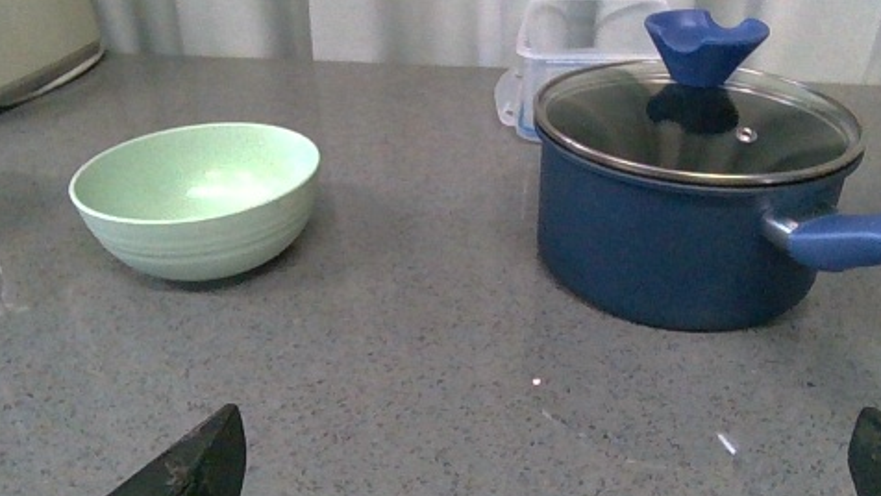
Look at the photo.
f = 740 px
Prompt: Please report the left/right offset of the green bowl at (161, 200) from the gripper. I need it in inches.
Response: left 8.0 in

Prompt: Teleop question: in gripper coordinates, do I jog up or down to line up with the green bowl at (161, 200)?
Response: down

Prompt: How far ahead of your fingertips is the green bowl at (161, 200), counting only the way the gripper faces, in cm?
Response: 33.8 cm

